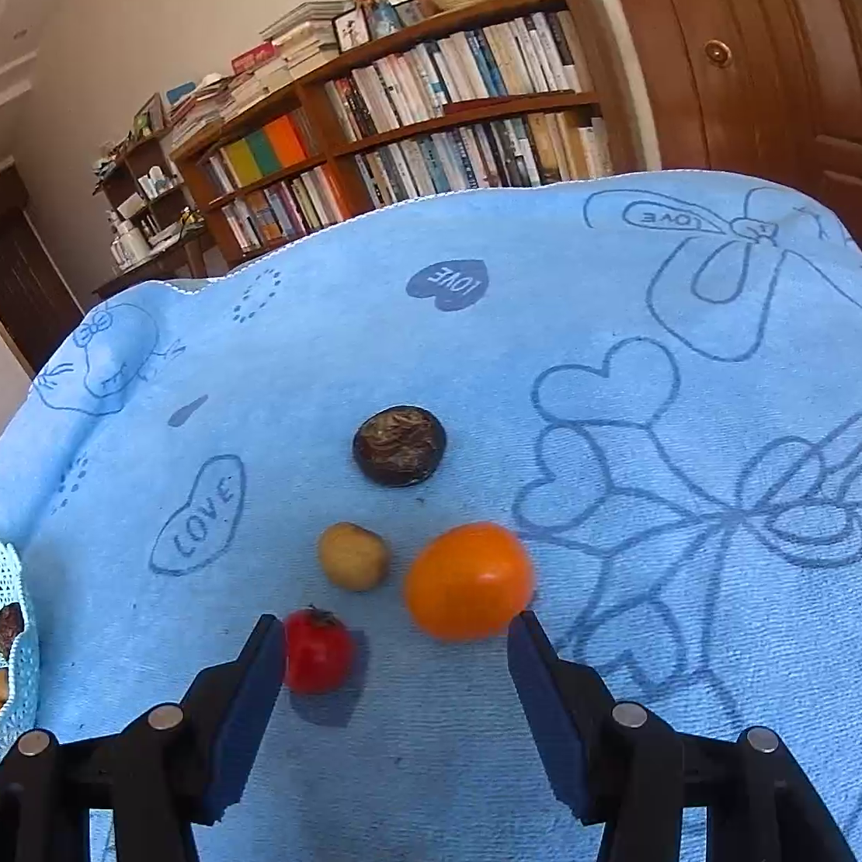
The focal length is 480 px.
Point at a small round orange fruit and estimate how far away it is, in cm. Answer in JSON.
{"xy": [472, 578], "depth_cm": 13.9}
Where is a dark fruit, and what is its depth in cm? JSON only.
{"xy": [399, 445], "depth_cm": 20.3}
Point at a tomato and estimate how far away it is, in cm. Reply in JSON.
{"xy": [317, 637], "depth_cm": 15.2}
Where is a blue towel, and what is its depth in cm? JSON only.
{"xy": [757, 480], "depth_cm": 14.9}
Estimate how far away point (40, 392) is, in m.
0.355
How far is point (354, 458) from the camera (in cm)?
21.7
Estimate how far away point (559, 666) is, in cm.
8.9
